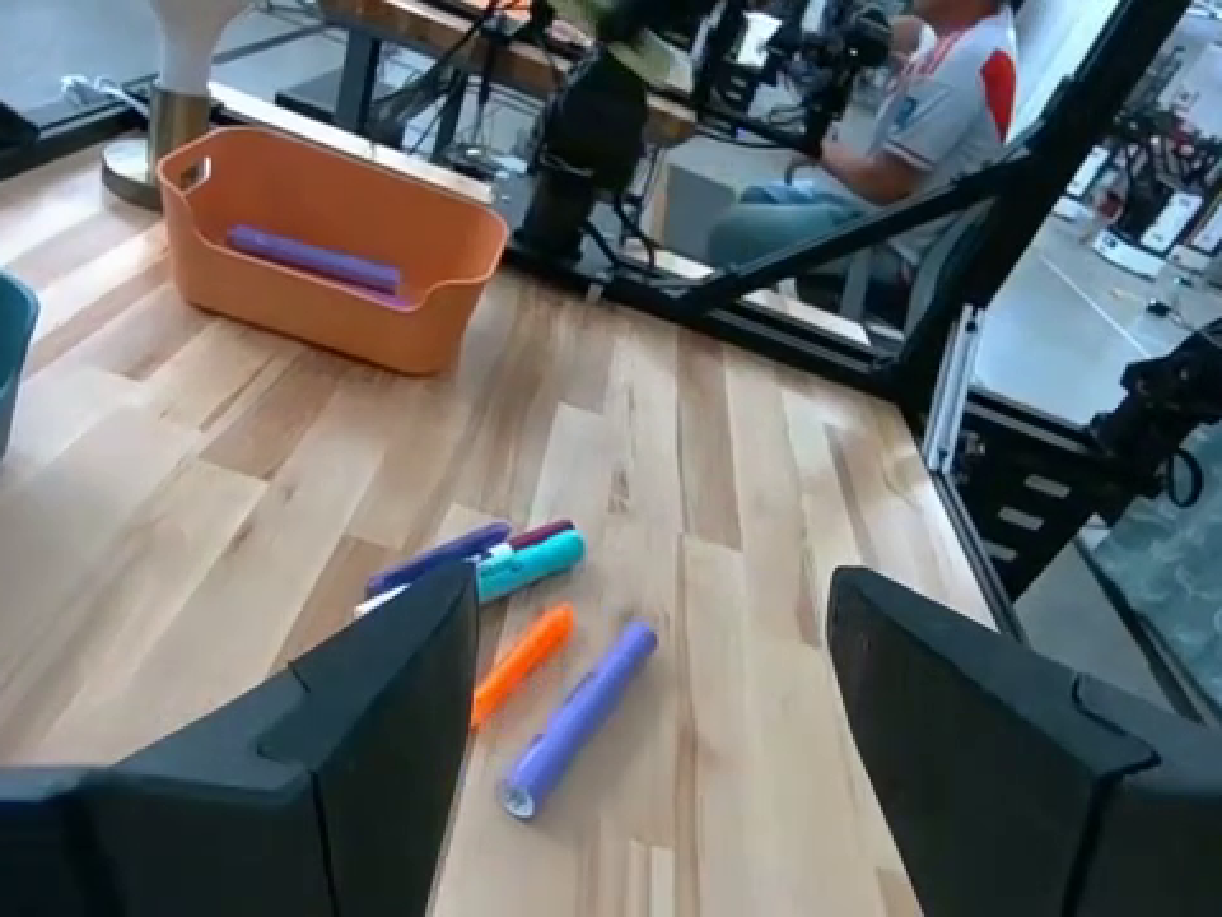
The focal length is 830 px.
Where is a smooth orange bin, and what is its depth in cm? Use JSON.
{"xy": [286, 187], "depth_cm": 59.2}
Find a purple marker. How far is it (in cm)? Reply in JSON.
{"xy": [579, 717], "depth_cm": 35.1}
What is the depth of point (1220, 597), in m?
2.32
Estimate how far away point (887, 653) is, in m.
0.09
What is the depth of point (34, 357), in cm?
43.4
